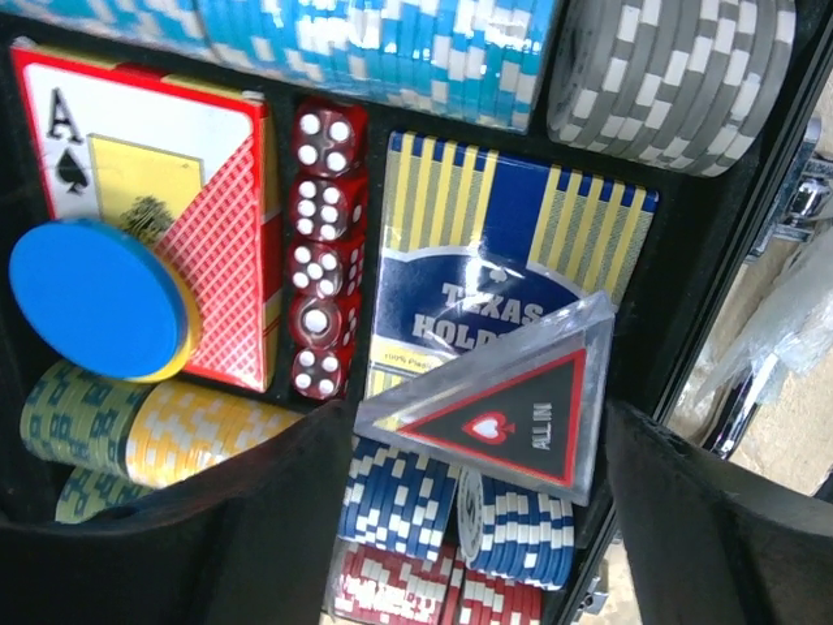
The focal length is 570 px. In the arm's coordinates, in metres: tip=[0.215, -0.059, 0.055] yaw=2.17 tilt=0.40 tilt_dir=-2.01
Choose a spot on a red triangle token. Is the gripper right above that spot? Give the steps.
Red triangle token: at (510, 410)
Spot straight below the gripper: (479, 420)
Offset right in the picture: about 0.008 m
Offset up in the picture: about 0.005 m
Picture right, in the arm's axes = (cos(yaw), sin(yaw)) = (cos(2.17), sin(2.17)) = (-0.564, 0.826)
Picture up, in the arm's axes = (-sin(yaw), cos(yaw)) = (-0.826, -0.564)
Move = offset right * picture right + offset up * picture up = 0.008 * (-0.564, 0.826) + 0.005 * (-0.826, -0.564) = (-0.009, 0.004) m
Goal = tip + move = (0.215, -0.059) + (-0.009, 0.004) = (0.206, -0.055) m
Length of the move = sqrt((-0.009)^2 + 0.004^2) = 0.010 m
Lined up (within 0.02 m)? 0.010 < 0.02, so yes
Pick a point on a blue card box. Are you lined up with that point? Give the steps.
Blue card box: at (497, 248)
Spot straight below the gripper: (479, 420)
Offset right in the picture: about 0.001 m
Offset up in the picture: about 0.042 m
Picture right, in the arm's axes = (cos(yaw), sin(yaw)) = (cos(2.17), sin(2.17)) = (-0.564, 0.826)
Picture up, in the arm's axes = (-sin(yaw), cos(yaw)) = (-0.826, -0.564)
Move = offset right * picture right + offset up * picture up = 0.001 * (-0.564, 0.826) + 0.042 * (-0.826, -0.564) = (-0.035, -0.023) m
Goal = tip + move = (0.215, -0.059) + (-0.035, -0.023) = (0.180, -0.082) m
Length of the move = sqrt((-0.035)^2 + (-0.023)^2) = 0.042 m
Lined up (within 0.02 m)? 0.042 >= 0.02, so no
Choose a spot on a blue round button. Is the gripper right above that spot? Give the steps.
Blue round button: at (100, 297)
Spot straight below the gripper: (479, 420)
Offset right in the picture: about -0.110 m
Offset up in the picture: about 0.024 m
Picture right, in the arm's axes = (cos(yaw), sin(yaw)) = (cos(2.17), sin(2.17)) = (-0.564, 0.826)
Picture up, in the arm's axes = (-sin(yaw), cos(yaw)) = (-0.826, -0.564)
Move = offset right * picture right + offset up * picture up = -0.110 * (-0.564, 0.826) + 0.024 * (-0.826, -0.564) = (0.042, -0.104) m
Goal = tip + move = (0.215, -0.059) + (0.042, -0.104) = (0.257, -0.163) m
Length of the move = sqrt(0.042^2 + (-0.104)^2) = 0.112 m
Lined up (within 0.02 m)? 0.112 >= 0.02, so no
